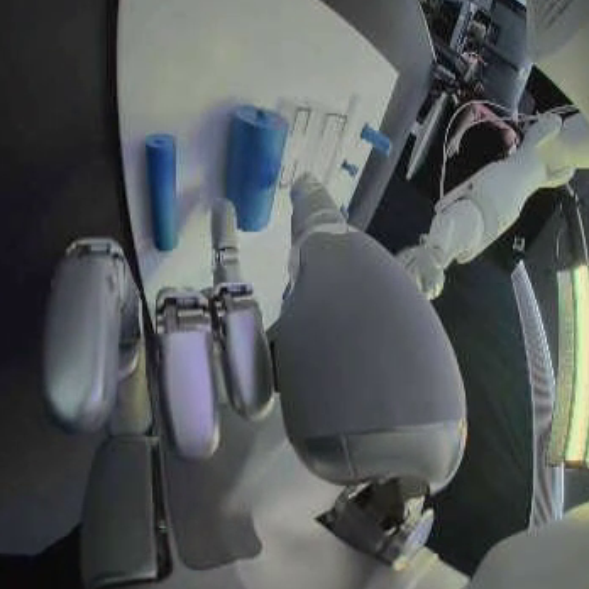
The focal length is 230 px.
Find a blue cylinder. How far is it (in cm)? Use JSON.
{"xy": [256, 139], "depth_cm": 11.1}
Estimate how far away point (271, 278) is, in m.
0.30
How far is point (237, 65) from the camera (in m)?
0.11
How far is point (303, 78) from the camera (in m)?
0.15
